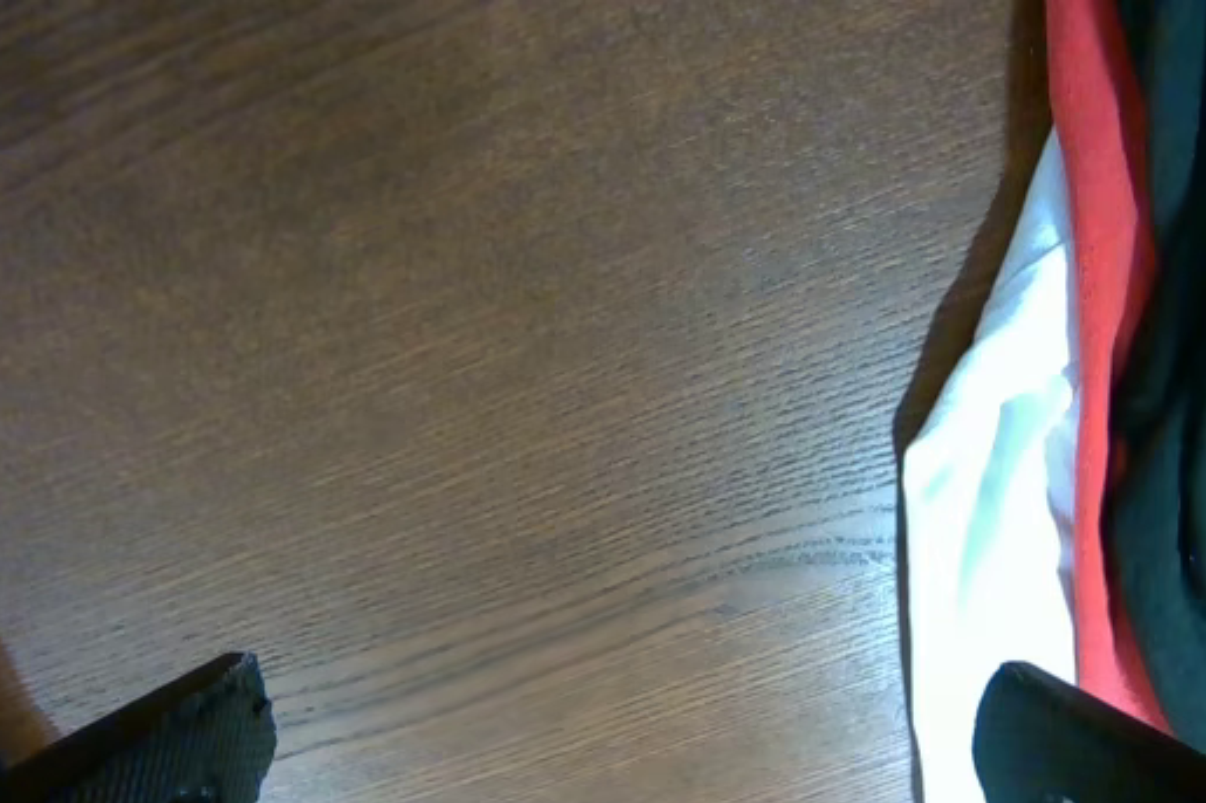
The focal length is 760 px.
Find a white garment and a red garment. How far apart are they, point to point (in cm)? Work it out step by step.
White garment: at (991, 455), depth ≈ 21.2 cm
Red garment: at (1094, 92), depth ≈ 17.3 cm
Offset across the image ≈ 8.6 cm
Depth offset = 21.2 - 17.3 = 3.9 cm
Total distance = √(offset across the image² + depth offset²) = √(8.6² + 3.9²) = 9.4 cm
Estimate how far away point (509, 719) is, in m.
0.24
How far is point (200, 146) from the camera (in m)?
0.18
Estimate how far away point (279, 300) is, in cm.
19.7
